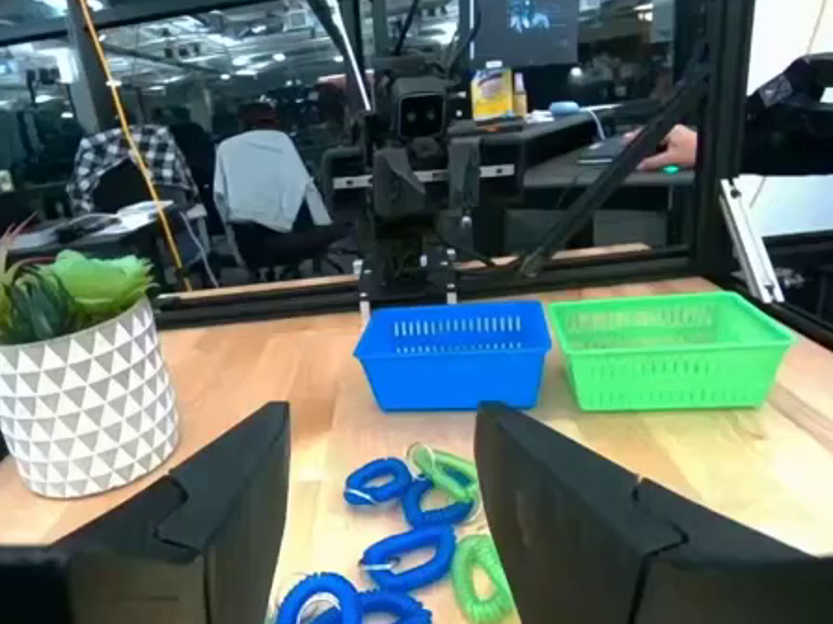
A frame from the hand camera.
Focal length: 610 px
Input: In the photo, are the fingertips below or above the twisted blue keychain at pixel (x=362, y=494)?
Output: above
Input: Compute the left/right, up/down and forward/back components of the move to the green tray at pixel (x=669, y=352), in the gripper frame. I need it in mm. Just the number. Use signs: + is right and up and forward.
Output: [+225, -107, +293]
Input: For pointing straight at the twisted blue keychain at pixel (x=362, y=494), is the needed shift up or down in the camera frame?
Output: down
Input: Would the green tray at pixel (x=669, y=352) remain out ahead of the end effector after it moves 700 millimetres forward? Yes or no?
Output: no
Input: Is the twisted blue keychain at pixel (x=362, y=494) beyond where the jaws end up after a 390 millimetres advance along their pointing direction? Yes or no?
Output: no
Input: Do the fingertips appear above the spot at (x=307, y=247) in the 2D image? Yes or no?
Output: no
